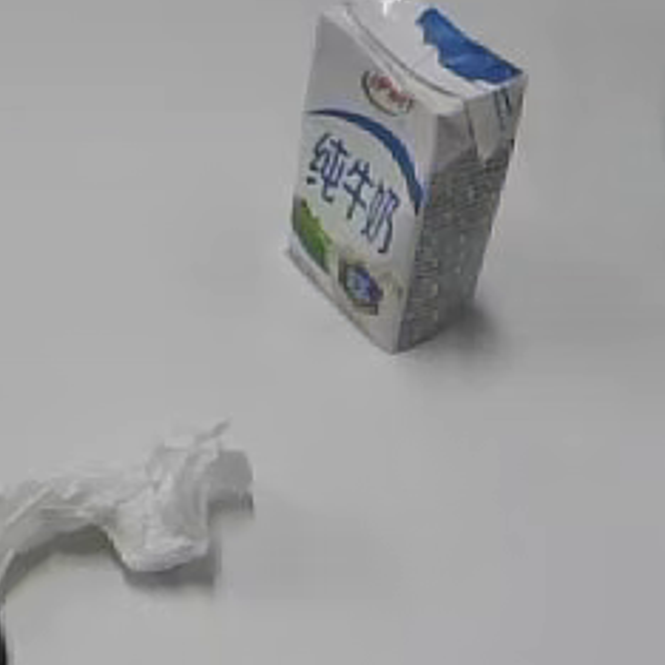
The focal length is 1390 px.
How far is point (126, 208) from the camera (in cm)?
51.3
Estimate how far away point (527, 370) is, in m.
0.475
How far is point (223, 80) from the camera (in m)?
0.576
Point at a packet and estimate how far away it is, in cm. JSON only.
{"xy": [404, 171], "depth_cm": 42.7}
